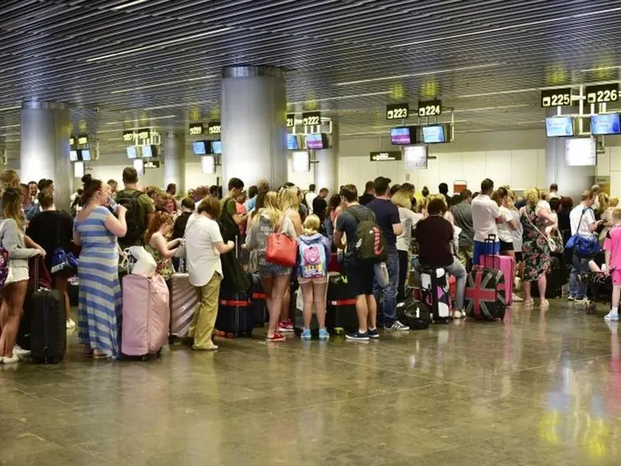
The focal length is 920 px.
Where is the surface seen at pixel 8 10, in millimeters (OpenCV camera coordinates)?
(-3513, -2590, 10665)

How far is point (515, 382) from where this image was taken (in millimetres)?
8332

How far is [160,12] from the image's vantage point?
35.7 ft

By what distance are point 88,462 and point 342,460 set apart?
161 cm

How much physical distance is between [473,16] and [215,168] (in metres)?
20.4

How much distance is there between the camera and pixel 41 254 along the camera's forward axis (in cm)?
919

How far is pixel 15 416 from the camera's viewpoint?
700cm

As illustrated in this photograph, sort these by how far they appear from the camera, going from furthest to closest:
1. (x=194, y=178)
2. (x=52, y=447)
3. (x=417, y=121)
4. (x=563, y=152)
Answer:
(x=194, y=178), (x=417, y=121), (x=563, y=152), (x=52, y=447)

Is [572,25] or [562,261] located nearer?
[572,25]

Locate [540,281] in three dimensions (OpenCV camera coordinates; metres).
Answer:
(3.53, 0.74, 14.08)

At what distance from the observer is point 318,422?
6.82 m

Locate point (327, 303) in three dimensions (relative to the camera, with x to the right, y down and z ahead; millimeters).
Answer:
(210, 864, 11297)

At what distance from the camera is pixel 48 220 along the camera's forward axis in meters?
10.6

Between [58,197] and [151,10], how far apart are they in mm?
11308

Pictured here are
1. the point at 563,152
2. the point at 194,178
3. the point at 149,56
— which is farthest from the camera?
the point at 194,178

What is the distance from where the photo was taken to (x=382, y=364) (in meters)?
9.22

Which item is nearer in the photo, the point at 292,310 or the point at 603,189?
the point at 292,310

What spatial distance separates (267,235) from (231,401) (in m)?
3.33

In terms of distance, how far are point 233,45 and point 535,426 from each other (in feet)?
26.8

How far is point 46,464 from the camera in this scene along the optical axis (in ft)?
18.8

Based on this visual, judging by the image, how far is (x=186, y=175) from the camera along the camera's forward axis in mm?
40646

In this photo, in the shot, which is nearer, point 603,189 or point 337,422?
point 337,422

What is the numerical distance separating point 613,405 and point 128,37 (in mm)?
8283
